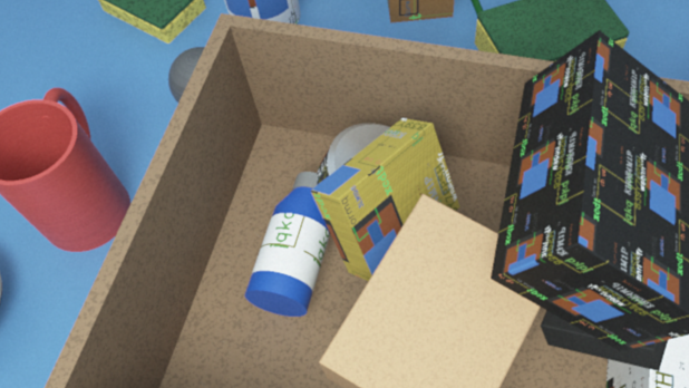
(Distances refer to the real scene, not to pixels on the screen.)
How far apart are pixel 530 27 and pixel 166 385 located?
1.340ft

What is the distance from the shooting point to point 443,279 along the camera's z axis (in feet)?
1.221

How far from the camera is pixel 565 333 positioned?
389 millimetres

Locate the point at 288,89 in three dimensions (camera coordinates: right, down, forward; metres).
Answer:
(-0.044, -0.082, 0.534)

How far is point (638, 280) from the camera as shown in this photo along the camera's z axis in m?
0.306

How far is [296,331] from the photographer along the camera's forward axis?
19.24 inches

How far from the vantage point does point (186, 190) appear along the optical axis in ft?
1.524

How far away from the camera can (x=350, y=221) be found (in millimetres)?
406

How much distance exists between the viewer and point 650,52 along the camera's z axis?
59.6 cm

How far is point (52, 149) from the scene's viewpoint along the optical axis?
0.536 metres

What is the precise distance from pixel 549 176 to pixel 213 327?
0.275 metres

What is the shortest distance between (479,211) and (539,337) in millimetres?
109

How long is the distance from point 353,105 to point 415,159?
0.380ft

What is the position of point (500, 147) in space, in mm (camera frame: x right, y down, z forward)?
(124, -37, 527)

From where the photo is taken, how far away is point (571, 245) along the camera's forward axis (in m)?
0.298

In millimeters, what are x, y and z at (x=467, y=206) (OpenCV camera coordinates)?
(98, 10, 528)
